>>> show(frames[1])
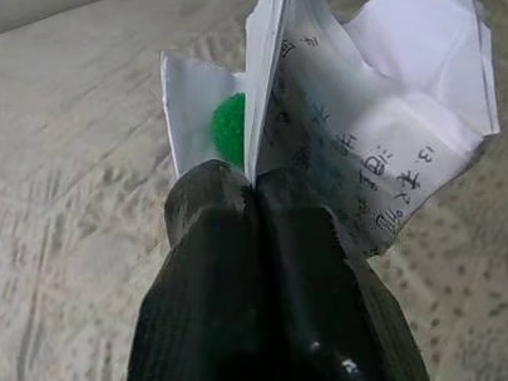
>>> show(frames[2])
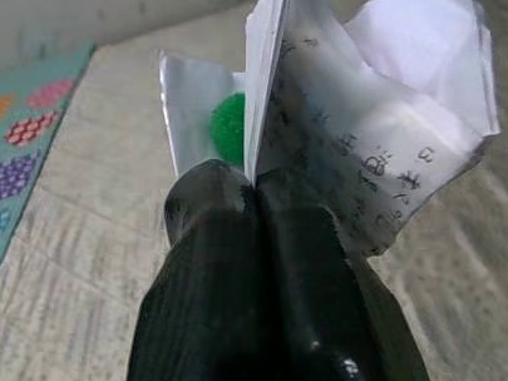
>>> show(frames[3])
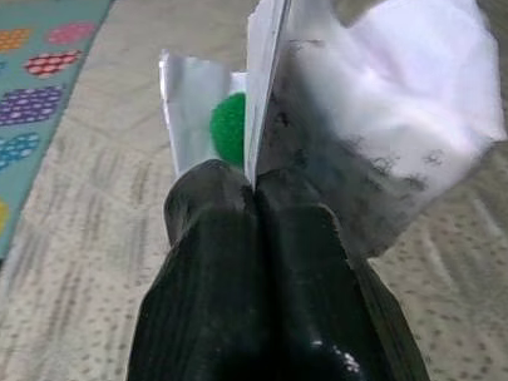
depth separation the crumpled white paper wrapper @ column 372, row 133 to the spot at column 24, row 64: 95 cm
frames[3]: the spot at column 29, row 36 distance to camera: 118 cm
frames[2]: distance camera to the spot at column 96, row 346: 57 cm
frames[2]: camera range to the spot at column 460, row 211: 59 cm
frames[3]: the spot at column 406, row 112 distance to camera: 11 cm
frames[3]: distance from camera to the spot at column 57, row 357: 51 cm
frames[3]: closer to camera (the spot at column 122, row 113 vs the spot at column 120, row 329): the spot at column 120, row 329
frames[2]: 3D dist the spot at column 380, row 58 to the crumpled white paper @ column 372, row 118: 2 cm
